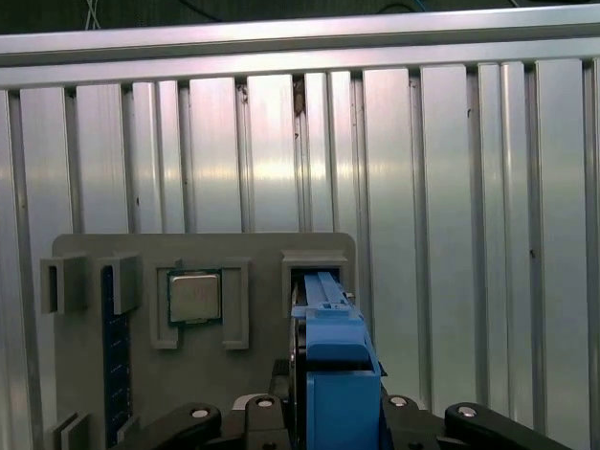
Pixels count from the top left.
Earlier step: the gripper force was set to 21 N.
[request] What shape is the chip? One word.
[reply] Square
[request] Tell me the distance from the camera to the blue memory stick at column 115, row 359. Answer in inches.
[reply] about 9.5 inches
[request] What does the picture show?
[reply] A gripper with blue parts reaches over a gray fixture holding a chip and a blue circuit board on a ridged metal surface.
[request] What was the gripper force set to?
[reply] The gripper force was set to 21 N.
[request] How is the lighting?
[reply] Dim, with reflections on the metal
